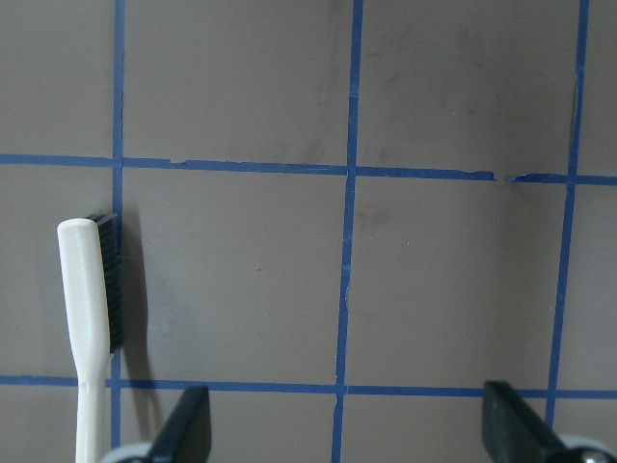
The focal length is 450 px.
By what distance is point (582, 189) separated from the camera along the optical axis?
18.86 inches

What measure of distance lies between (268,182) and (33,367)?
1.068ft

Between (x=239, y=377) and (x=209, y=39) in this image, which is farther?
(x=239, y=377)

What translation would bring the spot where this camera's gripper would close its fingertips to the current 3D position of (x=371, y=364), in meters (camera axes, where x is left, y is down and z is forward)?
(-0.052, 0.089, 0.331)

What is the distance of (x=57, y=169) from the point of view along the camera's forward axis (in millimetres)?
463

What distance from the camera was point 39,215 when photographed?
46.7cm

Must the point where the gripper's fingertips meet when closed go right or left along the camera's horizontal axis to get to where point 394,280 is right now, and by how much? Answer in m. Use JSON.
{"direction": "right", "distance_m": 0.076}

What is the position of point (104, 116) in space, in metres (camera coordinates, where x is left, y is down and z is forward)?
(0.216, -0.116, 0.460)

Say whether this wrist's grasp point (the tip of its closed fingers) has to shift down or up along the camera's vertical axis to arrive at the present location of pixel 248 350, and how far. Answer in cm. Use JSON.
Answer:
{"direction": "down", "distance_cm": 7.3}

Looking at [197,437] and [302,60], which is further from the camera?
[302,60]

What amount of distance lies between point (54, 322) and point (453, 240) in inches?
17.27

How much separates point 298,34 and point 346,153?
13.1cm

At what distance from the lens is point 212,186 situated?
470 mm

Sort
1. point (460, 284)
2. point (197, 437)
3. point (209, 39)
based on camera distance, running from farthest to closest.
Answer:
point (460, 284) > point (209, 39) > point (197, 437)

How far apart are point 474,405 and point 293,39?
1.453ft

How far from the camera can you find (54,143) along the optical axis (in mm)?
461

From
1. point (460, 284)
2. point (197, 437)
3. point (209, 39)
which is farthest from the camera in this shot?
point (460, 284)

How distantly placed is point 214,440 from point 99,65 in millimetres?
418

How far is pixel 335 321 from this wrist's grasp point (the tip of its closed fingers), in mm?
329

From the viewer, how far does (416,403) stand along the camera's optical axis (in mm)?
496

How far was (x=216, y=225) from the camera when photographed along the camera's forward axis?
47.3 centimetres

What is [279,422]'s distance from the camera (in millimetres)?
493

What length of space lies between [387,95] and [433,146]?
0.07m

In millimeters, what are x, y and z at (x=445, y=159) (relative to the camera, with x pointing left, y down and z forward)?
(-140, -73, 473)

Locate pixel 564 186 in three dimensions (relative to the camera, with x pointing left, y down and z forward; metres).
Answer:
(-0.269, -0.045, 0.478)

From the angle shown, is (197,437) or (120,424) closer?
(197,437)

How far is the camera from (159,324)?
0.48m
